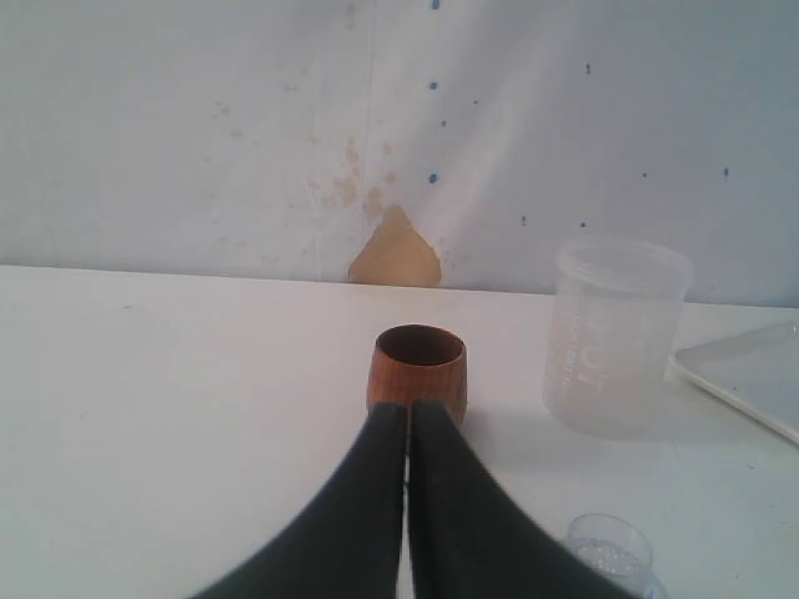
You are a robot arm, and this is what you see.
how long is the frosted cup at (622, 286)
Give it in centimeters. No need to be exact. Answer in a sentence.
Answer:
The longest side of the frosted cup at (622, 286) is approximately 16cm.
